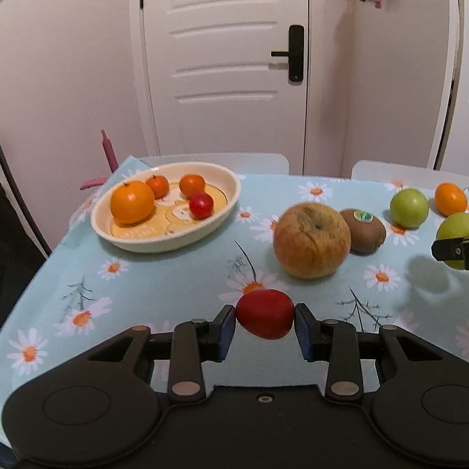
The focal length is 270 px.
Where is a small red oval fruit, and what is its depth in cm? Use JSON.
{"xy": [265, 314], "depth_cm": 14.0}
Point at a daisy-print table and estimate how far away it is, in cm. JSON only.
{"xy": [161, 274], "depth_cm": 26.4}
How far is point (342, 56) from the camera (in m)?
0.925
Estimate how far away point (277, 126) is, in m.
1.182
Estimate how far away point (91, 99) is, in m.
0.751
